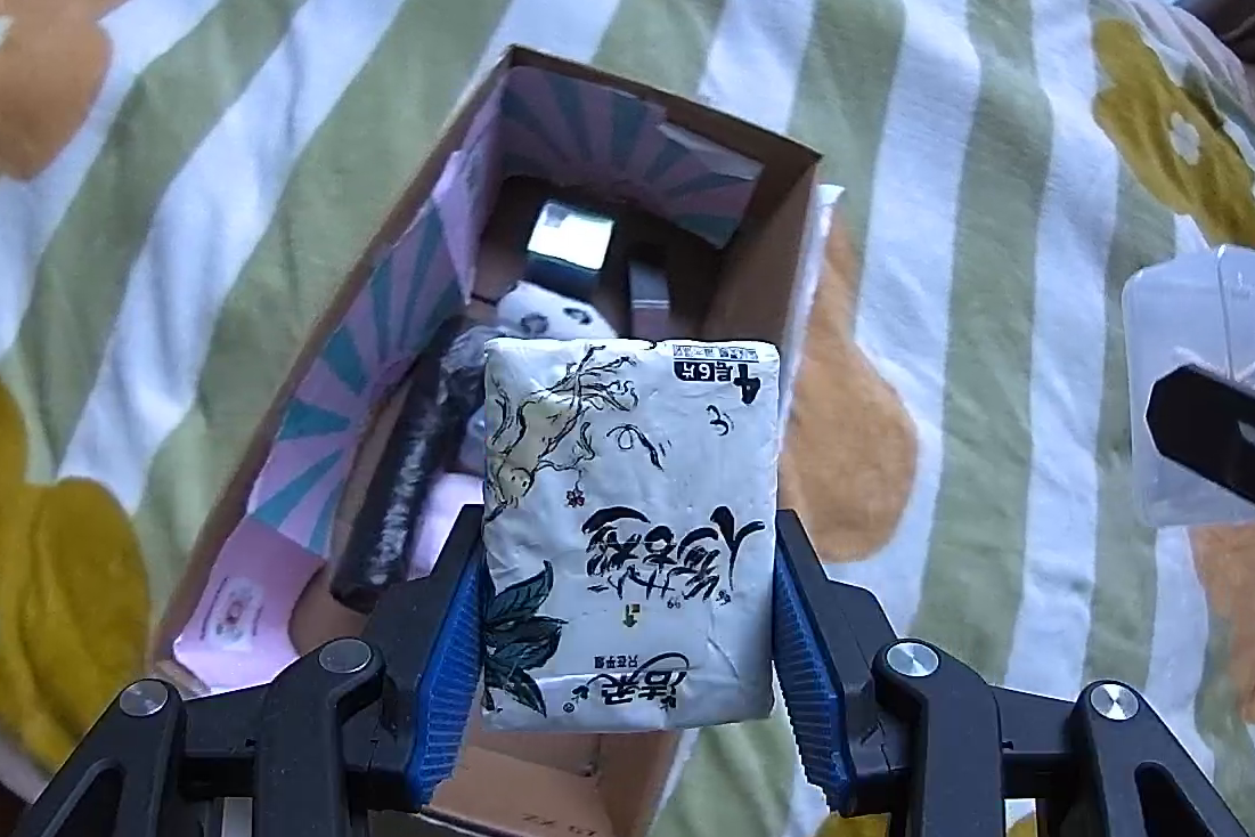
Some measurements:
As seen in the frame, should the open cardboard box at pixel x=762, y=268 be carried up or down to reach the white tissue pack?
down
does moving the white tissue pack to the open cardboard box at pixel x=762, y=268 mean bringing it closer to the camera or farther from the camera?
farther
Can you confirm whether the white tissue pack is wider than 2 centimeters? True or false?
True.
